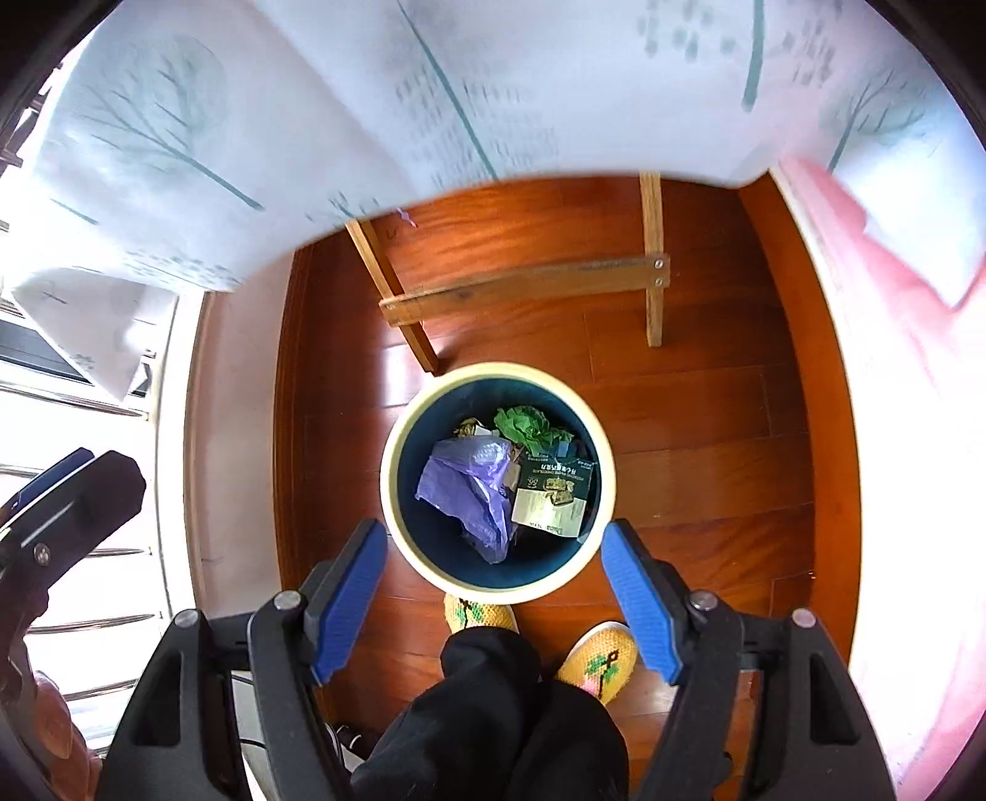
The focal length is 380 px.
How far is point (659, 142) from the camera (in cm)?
11.4
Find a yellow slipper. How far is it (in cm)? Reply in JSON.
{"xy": [601, 663], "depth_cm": 46.3}
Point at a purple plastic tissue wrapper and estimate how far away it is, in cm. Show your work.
Pixel: (463, 471)
Edge pixels: (419, 499), (509, 499)
Apparent size = 509 − 419 = 90 px
Real size ≈ 10.1 cm
Distance from the camera = focal length × real size ÷ apparent size = 380 × 10.1 ÷ 90 = 42.6 cm
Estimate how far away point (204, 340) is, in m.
0.488
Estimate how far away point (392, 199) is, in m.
0.158
